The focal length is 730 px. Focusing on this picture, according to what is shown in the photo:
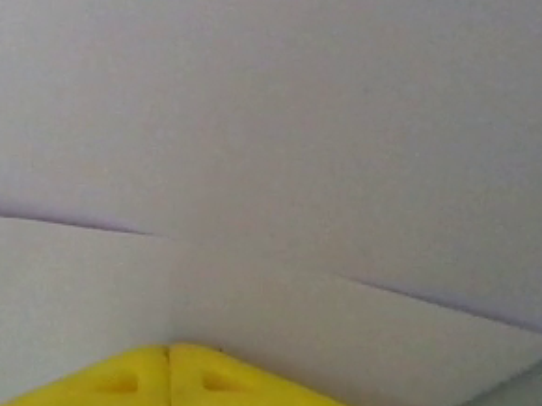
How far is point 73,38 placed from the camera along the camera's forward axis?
8.9 centimetres

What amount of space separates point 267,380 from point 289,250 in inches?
0.57

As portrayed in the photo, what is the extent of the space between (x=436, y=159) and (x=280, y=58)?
0.061 feet

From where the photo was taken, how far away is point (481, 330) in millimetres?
74

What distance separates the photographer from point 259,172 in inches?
3.19

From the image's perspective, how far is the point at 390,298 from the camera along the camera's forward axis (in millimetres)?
77

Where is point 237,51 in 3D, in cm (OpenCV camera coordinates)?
(-0.4, -1.6, 7.8)

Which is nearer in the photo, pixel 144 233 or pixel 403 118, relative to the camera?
pixel 403 118

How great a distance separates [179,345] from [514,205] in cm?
4.4

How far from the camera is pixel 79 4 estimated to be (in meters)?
0.09

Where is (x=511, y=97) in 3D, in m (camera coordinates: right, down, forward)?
(0.021, -0.009, 0.066)

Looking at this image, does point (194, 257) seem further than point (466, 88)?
Yes

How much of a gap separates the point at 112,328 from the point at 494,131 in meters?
0.06

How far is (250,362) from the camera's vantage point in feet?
0.29

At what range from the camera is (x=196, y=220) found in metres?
0.09

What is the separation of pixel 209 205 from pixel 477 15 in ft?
0.12

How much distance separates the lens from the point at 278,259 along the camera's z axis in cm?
8.3

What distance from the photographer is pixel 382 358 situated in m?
0.08

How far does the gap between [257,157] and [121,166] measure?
0.066 ft

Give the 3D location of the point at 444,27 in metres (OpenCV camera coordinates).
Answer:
(0.016, -0.016, 0.067)

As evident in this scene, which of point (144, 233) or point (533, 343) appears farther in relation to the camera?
point (144, 233)
